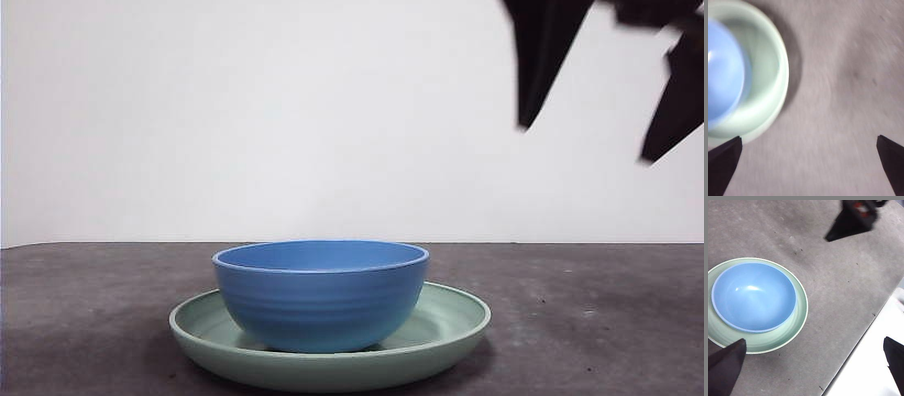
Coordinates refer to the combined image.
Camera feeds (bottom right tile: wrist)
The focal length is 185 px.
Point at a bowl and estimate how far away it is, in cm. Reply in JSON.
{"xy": [753, 295], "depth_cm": 36.7}
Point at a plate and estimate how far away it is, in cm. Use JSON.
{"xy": [798, 310], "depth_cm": 37.8}
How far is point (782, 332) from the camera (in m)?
0.337
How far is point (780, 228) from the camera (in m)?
0.503
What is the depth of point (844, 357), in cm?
37.5
